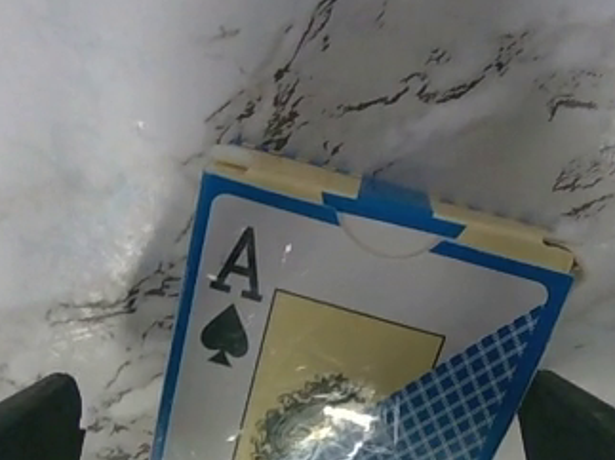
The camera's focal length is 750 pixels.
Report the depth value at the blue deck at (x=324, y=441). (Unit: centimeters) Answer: Around 14.0 cm.
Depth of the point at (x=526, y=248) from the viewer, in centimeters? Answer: Around 12.6 cm.
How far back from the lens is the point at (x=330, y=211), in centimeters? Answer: Around 12.5 cm.
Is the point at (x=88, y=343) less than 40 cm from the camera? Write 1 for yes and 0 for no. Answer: 1
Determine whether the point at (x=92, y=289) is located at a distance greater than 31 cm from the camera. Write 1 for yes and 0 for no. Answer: 0
